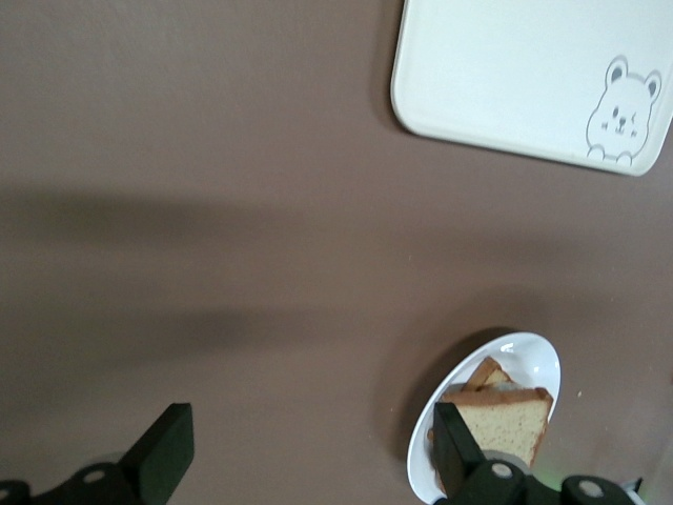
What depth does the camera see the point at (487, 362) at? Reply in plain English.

Depth: 44.0 cm.

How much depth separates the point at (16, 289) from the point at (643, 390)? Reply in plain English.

The point at (643, 390) is 45.8 cm farther back.

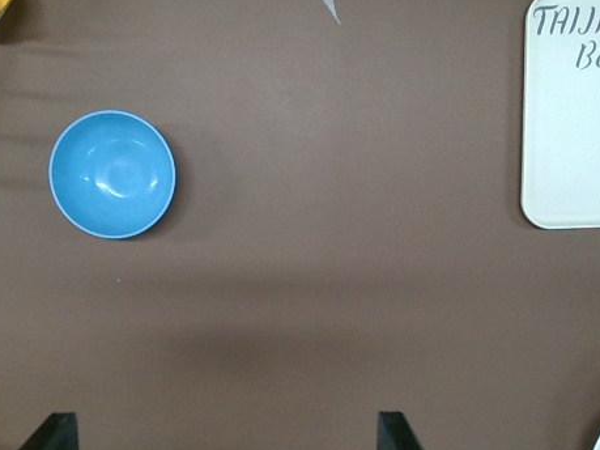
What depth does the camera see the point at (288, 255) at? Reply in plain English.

Depth: 59.3 cm.

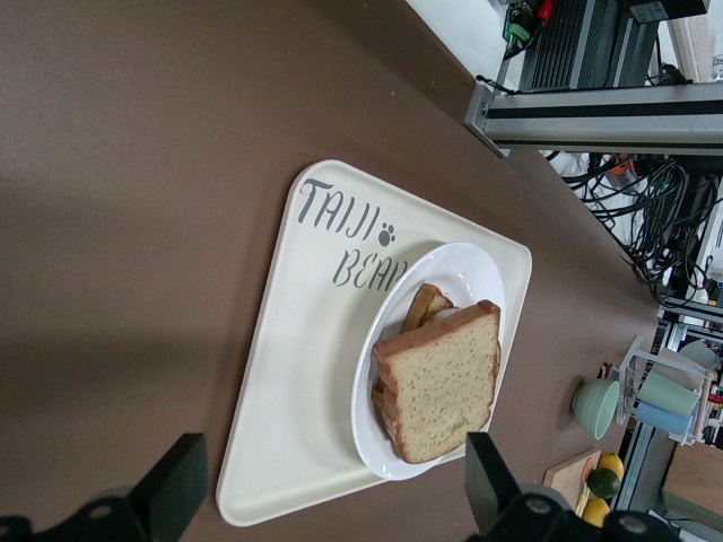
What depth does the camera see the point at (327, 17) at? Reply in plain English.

Depth: 28.1 cm.

